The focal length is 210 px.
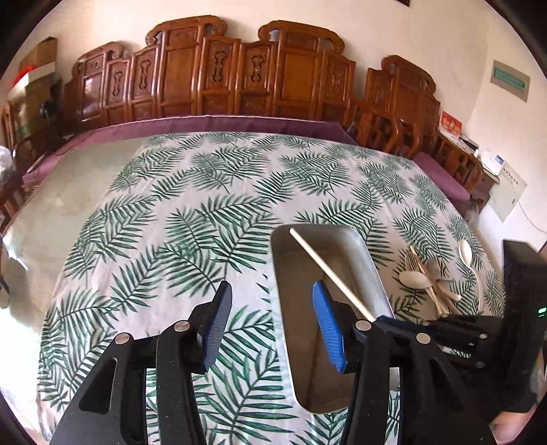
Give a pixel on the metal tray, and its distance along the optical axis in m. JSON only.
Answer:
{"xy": [372, 267], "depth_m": 0.230}

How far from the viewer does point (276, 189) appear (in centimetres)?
39.4

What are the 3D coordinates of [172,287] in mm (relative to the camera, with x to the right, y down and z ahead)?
(-125, 68, 235)

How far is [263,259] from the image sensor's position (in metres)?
0.284

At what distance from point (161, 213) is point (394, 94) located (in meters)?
1.536

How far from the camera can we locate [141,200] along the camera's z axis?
33.3cm

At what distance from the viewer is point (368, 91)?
103.5 cm

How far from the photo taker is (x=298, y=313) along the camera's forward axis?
23.3cm

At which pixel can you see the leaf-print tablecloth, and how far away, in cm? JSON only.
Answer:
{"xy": [191, 212], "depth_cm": 32.7}

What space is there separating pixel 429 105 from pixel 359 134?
2.791 feet

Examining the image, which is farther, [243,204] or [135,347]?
[243,204]

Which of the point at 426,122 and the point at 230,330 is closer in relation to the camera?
the point at 230,330

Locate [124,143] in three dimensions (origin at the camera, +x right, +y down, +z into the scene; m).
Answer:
(-0.472, -0.285, 0.502)

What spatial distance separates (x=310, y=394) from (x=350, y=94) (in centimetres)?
142.5

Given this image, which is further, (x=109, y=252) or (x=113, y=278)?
(x=109, y=252)

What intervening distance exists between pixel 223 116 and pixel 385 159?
86.2cm

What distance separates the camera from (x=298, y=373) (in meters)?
0.184

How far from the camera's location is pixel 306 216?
35.6cm

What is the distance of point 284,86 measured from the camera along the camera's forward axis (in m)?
1.010
